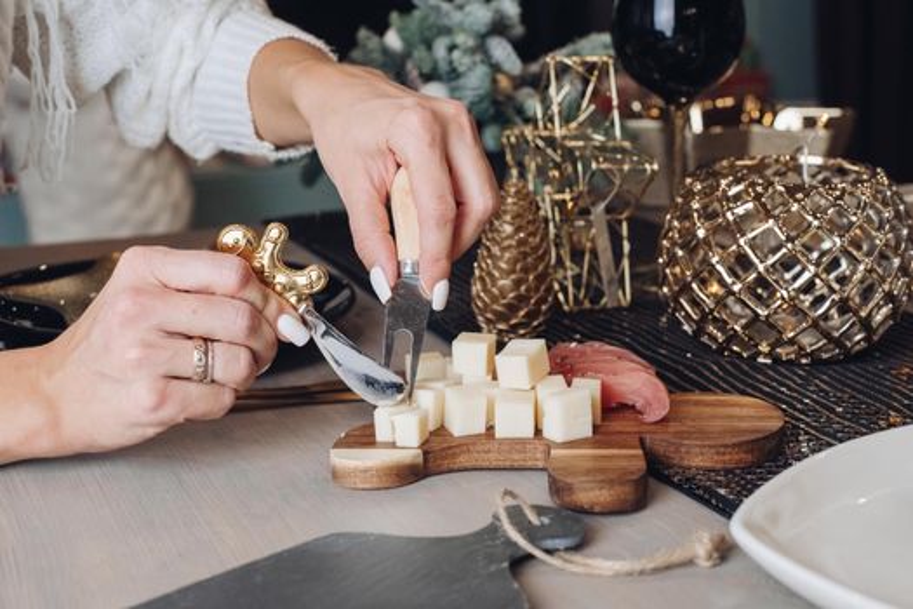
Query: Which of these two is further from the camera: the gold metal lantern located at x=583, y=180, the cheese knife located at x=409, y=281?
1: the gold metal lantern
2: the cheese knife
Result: 1
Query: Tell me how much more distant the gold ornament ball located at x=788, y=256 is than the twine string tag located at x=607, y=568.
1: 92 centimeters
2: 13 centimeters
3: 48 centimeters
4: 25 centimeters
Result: 4
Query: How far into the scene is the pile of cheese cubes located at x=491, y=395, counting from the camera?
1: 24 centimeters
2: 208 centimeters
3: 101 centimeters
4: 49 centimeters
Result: 3
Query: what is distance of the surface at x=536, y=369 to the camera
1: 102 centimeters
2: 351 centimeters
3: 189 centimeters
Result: 1
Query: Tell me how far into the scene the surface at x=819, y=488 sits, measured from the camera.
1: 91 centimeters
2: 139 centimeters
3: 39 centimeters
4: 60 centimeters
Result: 1
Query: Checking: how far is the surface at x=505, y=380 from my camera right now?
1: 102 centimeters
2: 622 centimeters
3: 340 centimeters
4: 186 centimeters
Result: 1
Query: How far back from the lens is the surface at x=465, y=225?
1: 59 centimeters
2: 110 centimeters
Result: 2
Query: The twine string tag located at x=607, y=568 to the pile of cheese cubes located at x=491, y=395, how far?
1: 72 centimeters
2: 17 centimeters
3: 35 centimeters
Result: 2
